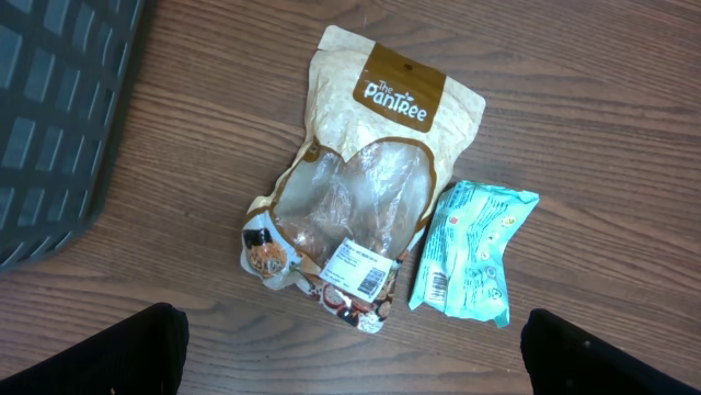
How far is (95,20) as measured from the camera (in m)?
0.211

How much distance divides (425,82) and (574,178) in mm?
167

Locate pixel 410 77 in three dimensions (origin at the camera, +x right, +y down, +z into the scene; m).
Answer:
(0.049, -0.101, 0.296)

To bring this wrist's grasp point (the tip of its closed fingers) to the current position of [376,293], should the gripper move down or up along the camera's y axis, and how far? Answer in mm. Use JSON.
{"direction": "down", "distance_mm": 42}

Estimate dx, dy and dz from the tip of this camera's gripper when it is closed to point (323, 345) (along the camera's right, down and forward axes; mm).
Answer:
(-23, 93, 213)

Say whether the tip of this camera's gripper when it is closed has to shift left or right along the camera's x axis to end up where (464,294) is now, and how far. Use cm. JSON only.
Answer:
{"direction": "right", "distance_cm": 9.2}

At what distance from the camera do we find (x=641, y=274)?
1.090ft

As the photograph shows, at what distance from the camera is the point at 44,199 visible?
0.674 feet

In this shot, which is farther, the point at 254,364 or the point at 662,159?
the point at 662,159

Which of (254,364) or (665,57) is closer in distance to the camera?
(254,364)

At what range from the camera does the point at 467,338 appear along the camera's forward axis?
318 millimetres

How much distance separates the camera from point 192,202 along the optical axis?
0.300m

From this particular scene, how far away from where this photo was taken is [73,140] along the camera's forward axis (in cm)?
21.8

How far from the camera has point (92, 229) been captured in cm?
29.3

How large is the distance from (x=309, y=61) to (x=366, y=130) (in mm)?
87

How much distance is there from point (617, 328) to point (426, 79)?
11.44 inches

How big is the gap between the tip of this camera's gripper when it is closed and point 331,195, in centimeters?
18.2

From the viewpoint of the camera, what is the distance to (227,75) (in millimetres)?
304

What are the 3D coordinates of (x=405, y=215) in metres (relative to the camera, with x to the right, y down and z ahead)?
(0.044, 0.014, 0.291)

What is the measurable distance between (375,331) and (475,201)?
0.136 meters

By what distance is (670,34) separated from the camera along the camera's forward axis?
1.108 feet

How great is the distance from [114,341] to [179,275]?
0.249 m

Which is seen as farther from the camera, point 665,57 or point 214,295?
point 665,57

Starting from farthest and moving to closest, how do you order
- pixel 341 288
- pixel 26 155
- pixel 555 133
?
pixel 555 133, pixel 341 288, pixel 26 155

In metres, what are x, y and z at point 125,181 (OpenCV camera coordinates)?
(-0.189, -0.014, 0.295)

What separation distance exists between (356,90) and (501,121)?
139 millimetres

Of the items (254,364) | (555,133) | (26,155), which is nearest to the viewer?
(26,155)
